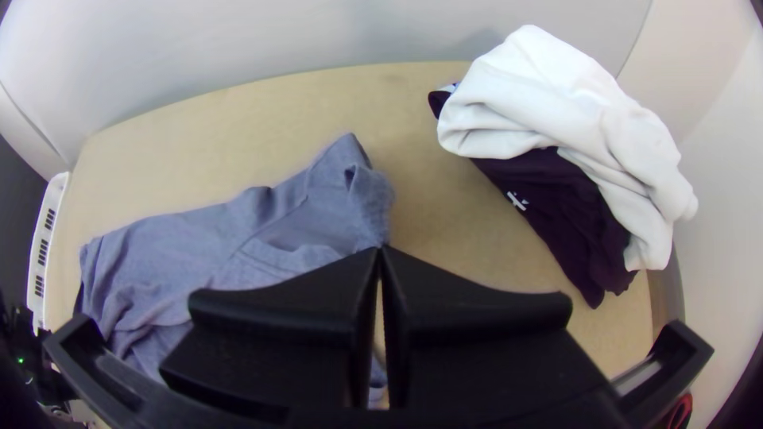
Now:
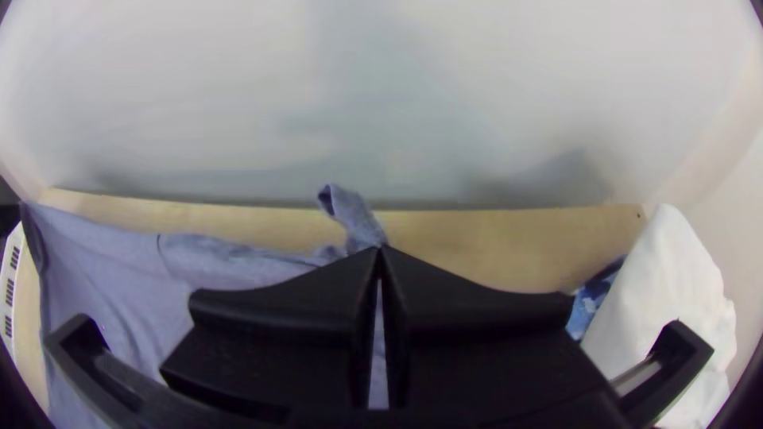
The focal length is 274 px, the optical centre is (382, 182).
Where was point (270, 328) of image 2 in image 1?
on the gripper
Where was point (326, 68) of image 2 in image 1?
out of view
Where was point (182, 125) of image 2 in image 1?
[229, 38]
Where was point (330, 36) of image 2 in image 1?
out of view
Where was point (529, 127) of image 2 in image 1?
[440, 12]
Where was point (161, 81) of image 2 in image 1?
[218, 11]
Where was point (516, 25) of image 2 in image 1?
out of view
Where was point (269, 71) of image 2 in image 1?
out of view
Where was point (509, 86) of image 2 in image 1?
out of view
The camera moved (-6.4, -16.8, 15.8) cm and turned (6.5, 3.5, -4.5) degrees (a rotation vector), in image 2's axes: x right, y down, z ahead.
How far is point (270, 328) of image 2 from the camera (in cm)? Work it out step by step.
Same point in image 1: it moves with the camera, so can't triangulate
Estimated depth ≈ 3.5 cm
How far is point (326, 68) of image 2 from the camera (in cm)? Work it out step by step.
Same point in image 1: out of view, so can't triangulate
Estimated depth ≈ 19.4 cm
